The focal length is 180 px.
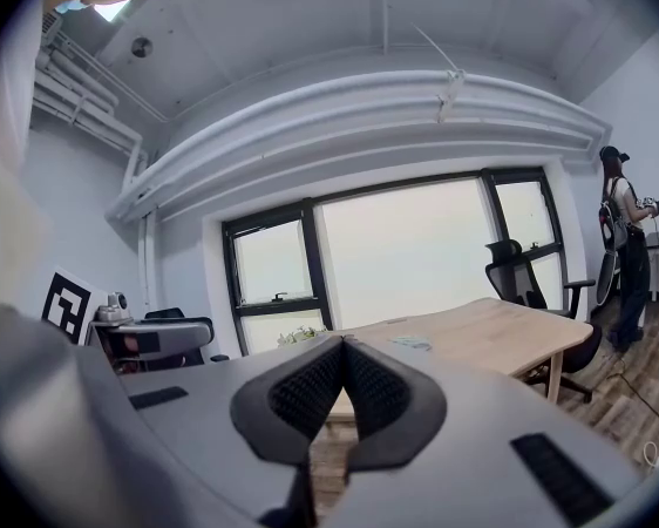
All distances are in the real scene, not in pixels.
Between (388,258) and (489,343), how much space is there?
1005mm

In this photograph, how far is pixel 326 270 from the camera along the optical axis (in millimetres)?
1537

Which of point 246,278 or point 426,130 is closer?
point 426,130

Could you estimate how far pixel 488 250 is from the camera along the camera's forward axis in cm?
127.1

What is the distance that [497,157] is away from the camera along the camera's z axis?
3.101 feet

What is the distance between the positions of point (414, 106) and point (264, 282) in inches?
71.45

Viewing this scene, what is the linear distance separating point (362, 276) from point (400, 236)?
470 millimetres

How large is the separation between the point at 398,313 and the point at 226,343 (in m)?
1.546

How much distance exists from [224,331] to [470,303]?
1989mm

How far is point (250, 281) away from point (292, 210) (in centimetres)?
80.1

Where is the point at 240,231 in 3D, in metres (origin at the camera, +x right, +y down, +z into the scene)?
(-0.866, -0.304, 1.629)

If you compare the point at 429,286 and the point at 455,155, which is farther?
the point at 429,286

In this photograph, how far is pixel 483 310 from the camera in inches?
31.96

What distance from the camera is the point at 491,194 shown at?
3.837 ft

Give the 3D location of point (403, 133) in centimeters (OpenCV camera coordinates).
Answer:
(53.5, -95.8, 103.7)

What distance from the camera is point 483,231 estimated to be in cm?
127.6

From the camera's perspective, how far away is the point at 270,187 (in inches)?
49.76

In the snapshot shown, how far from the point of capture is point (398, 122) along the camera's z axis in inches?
35.27

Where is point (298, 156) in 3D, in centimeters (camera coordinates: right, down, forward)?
(-24.6, -80.4, 119.8)

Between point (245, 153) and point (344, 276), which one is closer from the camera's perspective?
point (245, 153)

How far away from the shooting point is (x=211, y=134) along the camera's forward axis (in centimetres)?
78.2
